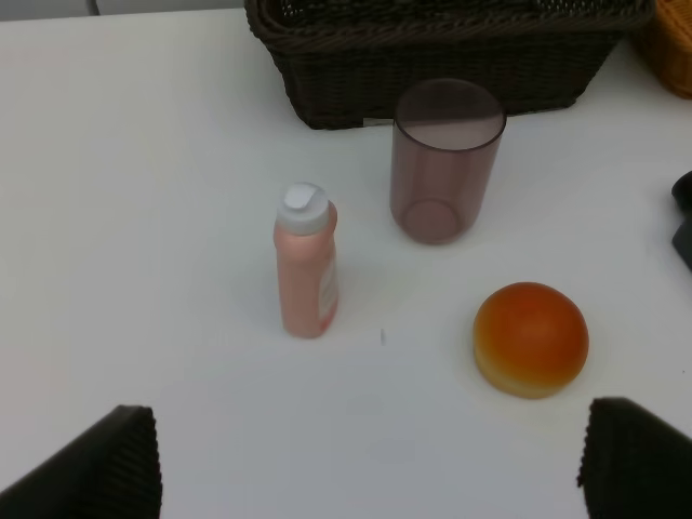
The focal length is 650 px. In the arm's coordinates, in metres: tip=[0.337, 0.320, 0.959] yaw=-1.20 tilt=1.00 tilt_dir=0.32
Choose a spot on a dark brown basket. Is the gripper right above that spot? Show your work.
Dark brown basket: pixel (431, 65)
Spot straight below the gripper: below the picture
Error right in the picture ≈ 0.074 m
Error up in the picture ≈ 0.348 m
Picture right, in the arm's axes = (cos(yaw), sin(yaw)) = (cos(-1.20), sin(-1.20)) = (0.362, -0.932)
Picture up, in the arm's axes = (-sin(yaw), cos(yaw)) = (0.932, 0.362)
Move = error right · picture right + error up · picture up = 0.074 · (0.362, -0.932) + 0.348 · (0.932, 0.362) = (0.351, 0.057) m
Target = tip + move = (0.337, 0.320) + (0.351, 0.057) = (0.688, 0.377) m
Distance to move = √(0.351² + 0.057²) = 0.356 m
Lined up (within 0.02 m)? 0.356 ≥ 0.02, so no
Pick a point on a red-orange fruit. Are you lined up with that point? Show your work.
Red-orange fruit: pixel (531, 338)
Spot straight below the gripper: below the picture
Error right in the picture ≈ 0.116 m
Error up in the picture ≈ 0.128 m
Picture right, in the arm's axes = (cos(yaw), sin(yaw)) = (cos(-1.20), sin(-1.20)) = (0.362, -0.932)
Picture up, in the arm's axes = (-sin(yaw), cos(yaw)) = (0.932, 0.362)
Move = error right · picture right + error up · picture up = 0.116 · (0.362, -0.932) + 0.128 · (0.932, 0.362) = (0.161, -0.062) m
Target = tip + move = (0.337, 0.320) + (0.161, -0.062) = (0.498, 0.258) m
Distance to move = √(0.161² + (-0.062)²) = 0.173 m
Lined up (within 0.02 m)? 0.173 ≥ 0.02, so no
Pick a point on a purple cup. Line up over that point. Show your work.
Purple cup: pixel (444, 163)
Spot straight below the gripper: below the picture
Error right in the picture ≈ 0.067 m
Error up in the picture ≈ 0.222 m
Picture right, in the arm's axes = (cos(yaw), sin(yaw)) = (cos(-1.20), sin(-1.20)) = (0.362, -0.932)
Picture up, in the arm's axes = (-sin(yaw), cos(yaw)) = (0.932, 0.362)
Move = error right · picture right + error up · picture up = 0.067 · (0.362, -0.932) + 0.222 · (0.932, 0.362) = (0.231, 0.018) m
Target = tip + move = (0.337, 0.320) + (0.231, 0.018) = (0.568, 0.338) m
Distance to move = √(0.231² + 0.018²) = 0.232 m
Already lined up (within 0.02 m)? 0.232 ≥ 0.02, so no
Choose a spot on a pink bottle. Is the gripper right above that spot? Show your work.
Pink bottle: pixel (306, 265)
Spot straight below the gripper: below the picture
Error right in the picture ≈ -0.012 m
Error up in the picture ≈ 0.154 m
Picture right, in the arm's axes = (cos(yaw), sin(yaw)) = (cos(-1.20), sin(-1.20)) = (0.362, -0.932)
Picture up, in the arm's axes = (-sin(yaw), cos(yaw)) = (0.932, 0.362)
Move = error right · picture right + error up · picture up = -0.012 · (0.362, -0.932) + 0.154 · (0.932, 0.362) = (0.139, 0.067) m
Target = tip + move = (0.337, 0.320) + (0.139, 0.067) = (0.476, 0.387) m
Distance to move = √(0.139² + 0.067²) = 0.154 m
Lined up (within 0.02 m)? 0.154 ≥ 0.02, so no
